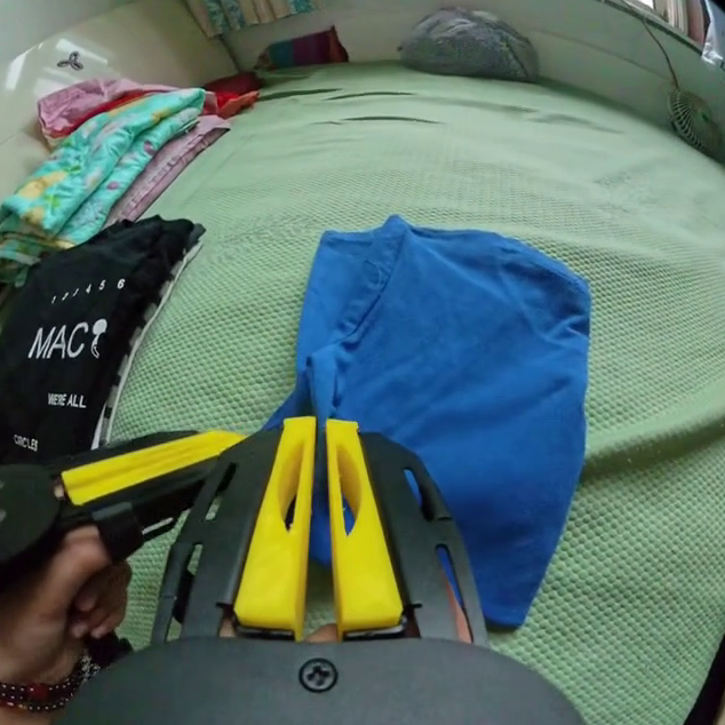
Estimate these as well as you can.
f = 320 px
the spot at (318, 191) or the spot at (206, 188) in front ... spot at (318, 191)
Euclidean distance the spot at (388, 168) to the spot at (206, 188) (inches) ... 13
depth to the spot at (388, 168) (inches) ... 16
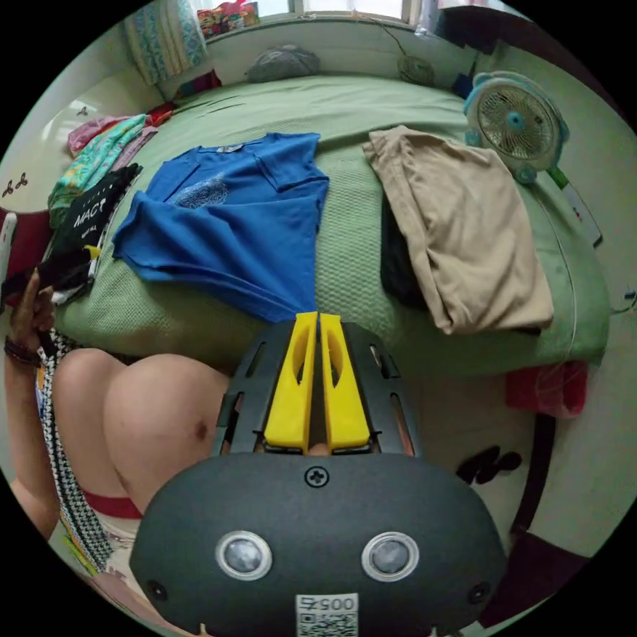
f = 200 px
the spot at (383, 195) or the spot at (450, 356) in front ... spot at (450, 356)
Euclidean distance the spot at (448, 395) to the spot at (227, 187) (inches) ... 35
depth to the spot at (474, 250) (inches) ... 7
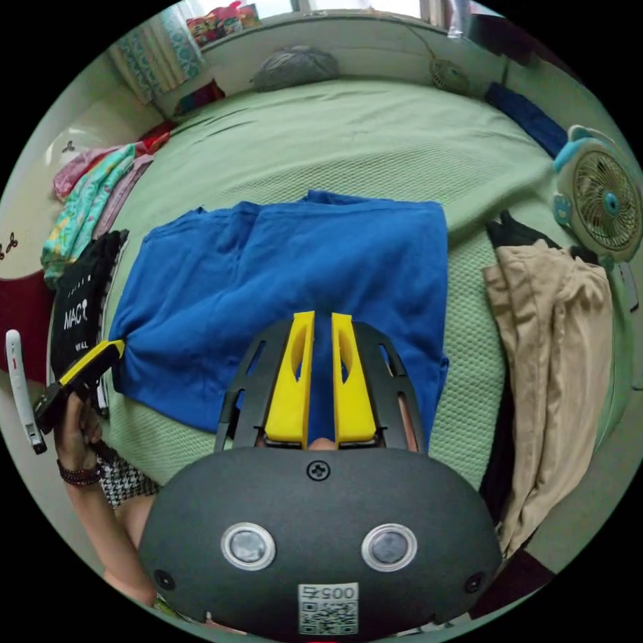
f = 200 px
the spot at (462, 420) or the spot at (180, 250) in front ... spot at (462, 420)
Euclidean distance the spot at (453, 236) to the spot at (180, 250) (inches) ... 15
depth to the spot at (446, 221) (inches) ... 7
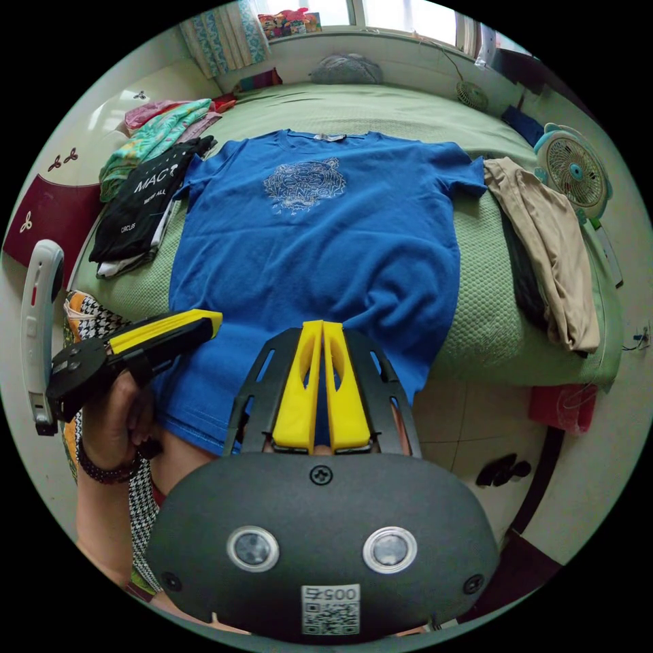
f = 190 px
the spot at (269, 396) or the spot at (220, 279) in front ... spot at (269, 396)
Euclidean distance the spot at (256, 296) to the spot at (235, 241) (inches) ... 4
depth to the spot at (256, 296) (inches) ... 9
